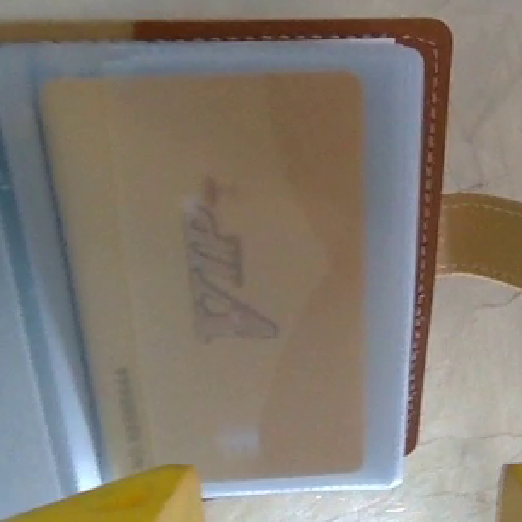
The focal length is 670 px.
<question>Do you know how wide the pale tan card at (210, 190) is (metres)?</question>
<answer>Approx. 0.05 metres</answer>
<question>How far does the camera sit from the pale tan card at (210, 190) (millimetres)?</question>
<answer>Approx. 116 millimetres</answer>
